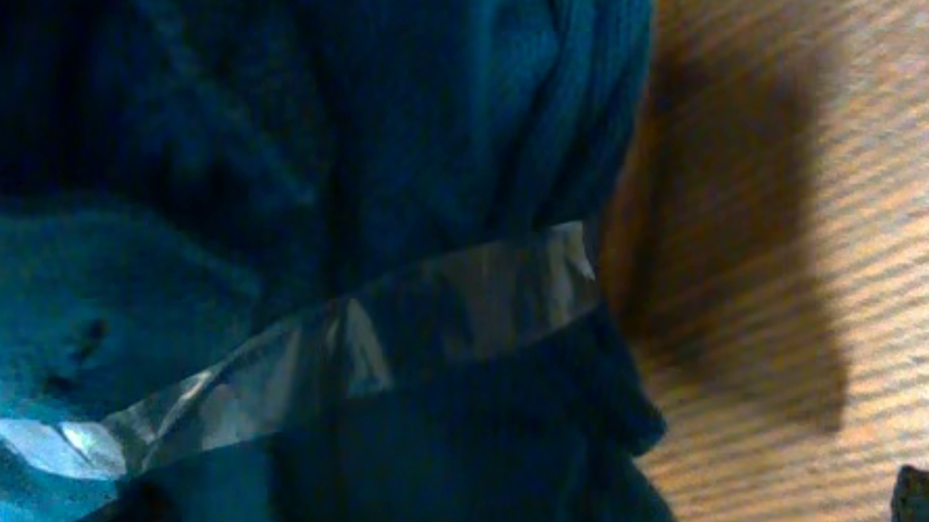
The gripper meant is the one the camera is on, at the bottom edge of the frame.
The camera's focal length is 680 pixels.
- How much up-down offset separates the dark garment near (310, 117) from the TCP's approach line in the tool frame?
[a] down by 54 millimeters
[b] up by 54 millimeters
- b
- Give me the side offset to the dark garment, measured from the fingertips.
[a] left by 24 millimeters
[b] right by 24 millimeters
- a
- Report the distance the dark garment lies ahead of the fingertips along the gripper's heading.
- 9 millimeters
